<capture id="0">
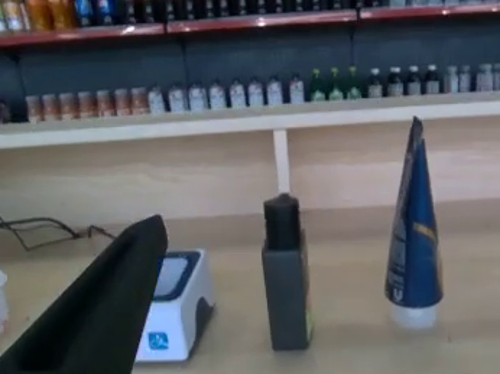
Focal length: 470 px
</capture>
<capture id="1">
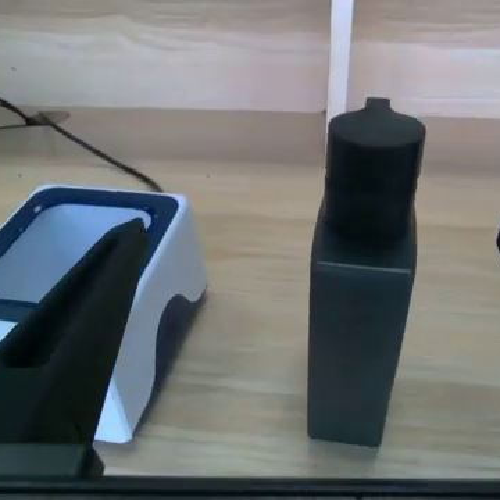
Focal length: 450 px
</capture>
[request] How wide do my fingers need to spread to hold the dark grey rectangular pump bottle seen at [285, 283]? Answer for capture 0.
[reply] The span of the dark grey rectangular pump bottle seen at [285, 283] from edge to edge is 3.7 cm.
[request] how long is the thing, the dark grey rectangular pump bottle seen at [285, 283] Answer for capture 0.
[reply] The real-world length of the dark grey rectangular pump bottle seen at [285, 283] comes to approximately 14.1 cm.
